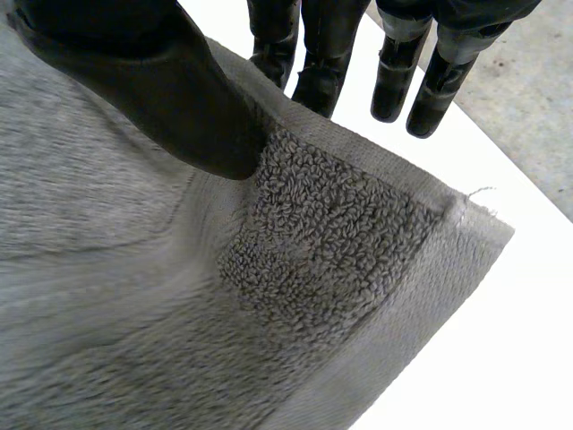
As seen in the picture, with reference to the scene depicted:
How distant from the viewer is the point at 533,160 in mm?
499

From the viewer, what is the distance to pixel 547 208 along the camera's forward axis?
0.475 metres

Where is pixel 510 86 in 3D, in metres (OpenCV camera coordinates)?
(0.324, -0.179, 0.498)

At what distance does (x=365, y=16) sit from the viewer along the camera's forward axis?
0.600 metres

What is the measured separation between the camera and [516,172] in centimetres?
50.2

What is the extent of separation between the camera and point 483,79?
52.1 cm

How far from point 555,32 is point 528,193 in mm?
208

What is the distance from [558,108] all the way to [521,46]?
0.326 ft

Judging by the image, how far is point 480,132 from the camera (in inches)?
20.89

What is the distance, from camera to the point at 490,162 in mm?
486

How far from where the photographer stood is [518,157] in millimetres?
510

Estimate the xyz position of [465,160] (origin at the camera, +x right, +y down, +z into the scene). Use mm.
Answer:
(239, -67, 461)

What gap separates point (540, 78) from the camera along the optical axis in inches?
18.63

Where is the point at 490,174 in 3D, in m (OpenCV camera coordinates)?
(0.276, -0.051, 0.467)

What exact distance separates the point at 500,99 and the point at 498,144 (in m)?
0.065
